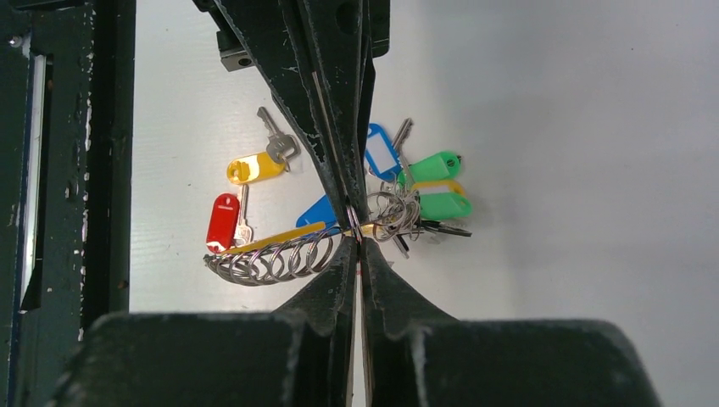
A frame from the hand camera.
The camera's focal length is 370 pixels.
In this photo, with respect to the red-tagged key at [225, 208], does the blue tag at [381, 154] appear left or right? right
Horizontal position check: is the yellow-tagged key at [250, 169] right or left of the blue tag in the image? left
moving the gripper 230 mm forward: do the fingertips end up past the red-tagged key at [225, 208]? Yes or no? yes
